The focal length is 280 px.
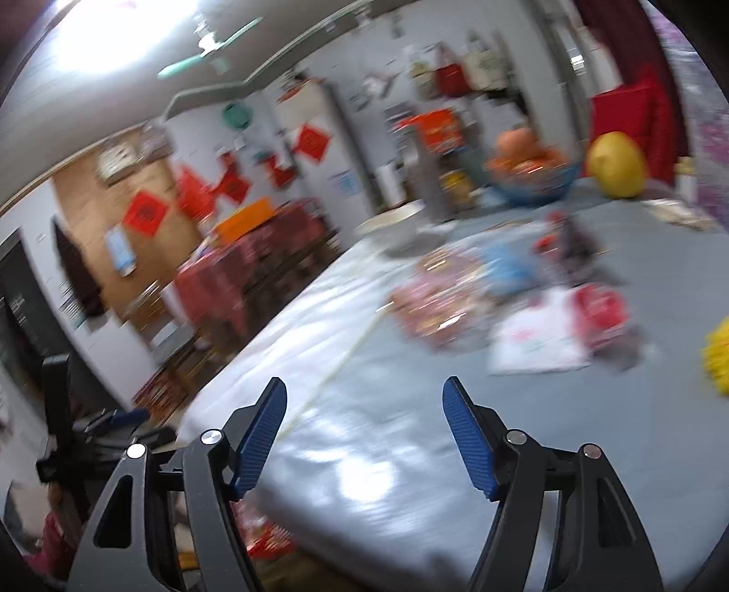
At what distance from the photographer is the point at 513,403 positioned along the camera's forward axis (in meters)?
0.165

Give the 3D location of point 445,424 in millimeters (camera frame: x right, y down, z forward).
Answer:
(54, 79, 177)

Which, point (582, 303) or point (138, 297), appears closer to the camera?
point (582, 303)

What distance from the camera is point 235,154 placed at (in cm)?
237.1

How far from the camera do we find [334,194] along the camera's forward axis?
2.562m

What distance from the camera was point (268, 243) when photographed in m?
1.667

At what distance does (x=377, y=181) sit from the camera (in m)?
2.641

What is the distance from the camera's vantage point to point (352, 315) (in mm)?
349

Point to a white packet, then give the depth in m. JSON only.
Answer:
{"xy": [538, 340], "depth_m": 0.196}

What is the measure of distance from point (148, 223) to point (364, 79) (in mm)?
2295

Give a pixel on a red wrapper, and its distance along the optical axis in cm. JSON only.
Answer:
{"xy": [602, 309], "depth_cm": 15.3}

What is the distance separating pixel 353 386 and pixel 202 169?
2782mm

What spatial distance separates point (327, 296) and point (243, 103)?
3.289m

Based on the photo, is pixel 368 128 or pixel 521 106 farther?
pixel 368 128

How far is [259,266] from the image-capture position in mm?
1643

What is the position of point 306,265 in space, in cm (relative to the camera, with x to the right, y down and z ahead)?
(-50.5, -37.5, 231.5)

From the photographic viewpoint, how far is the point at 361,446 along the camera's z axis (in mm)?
186

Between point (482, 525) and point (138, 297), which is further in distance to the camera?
point (138, 297)

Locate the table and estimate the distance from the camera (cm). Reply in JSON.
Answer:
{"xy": [364, 477], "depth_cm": 16.4}

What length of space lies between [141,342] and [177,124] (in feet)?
6.651
